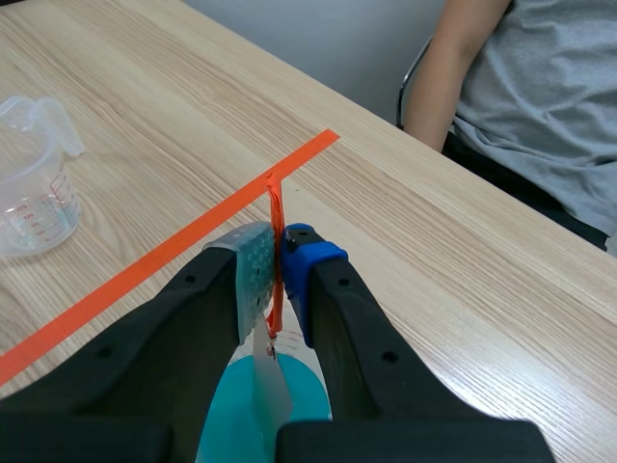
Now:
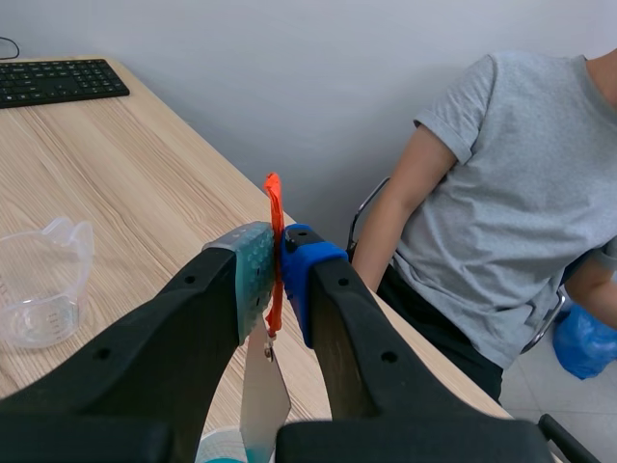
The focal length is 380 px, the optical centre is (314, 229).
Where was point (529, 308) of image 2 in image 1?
out of view
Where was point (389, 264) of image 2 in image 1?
[450, 132]
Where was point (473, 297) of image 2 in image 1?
[564, 151]
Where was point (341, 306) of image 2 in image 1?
on the gripper
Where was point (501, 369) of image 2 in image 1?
[606, 236]
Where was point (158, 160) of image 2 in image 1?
[149, 43]
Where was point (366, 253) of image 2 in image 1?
[419, 121]
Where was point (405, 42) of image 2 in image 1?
out of view
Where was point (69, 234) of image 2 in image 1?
[30, 114]
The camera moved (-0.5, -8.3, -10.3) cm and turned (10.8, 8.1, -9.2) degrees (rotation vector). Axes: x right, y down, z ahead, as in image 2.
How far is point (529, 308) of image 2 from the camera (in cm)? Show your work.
Same point in image 1: out of view, so can't triangulate
Depth by eye ≈ 80.7 cm
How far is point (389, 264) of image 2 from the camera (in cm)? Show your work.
Same point in image 1: (450, 132)
Lens distortion: small
Without the rotation = (450, 132) rotated by (-10.8, -8.1, 9.2) degrees = (397, 225)
Shift in y = 225 − 264 = -39 px
Pixels from centre = 225 − 229 = -4 px
Depth = (focal length × move down − pixels from centre × move ahead) / shift = (380 × (-8.3) − (-4) × (-10.3)) / (-39) = (-3154 − 41.2) / (-39) = -3195.2 / (-39) = 81.9 cm
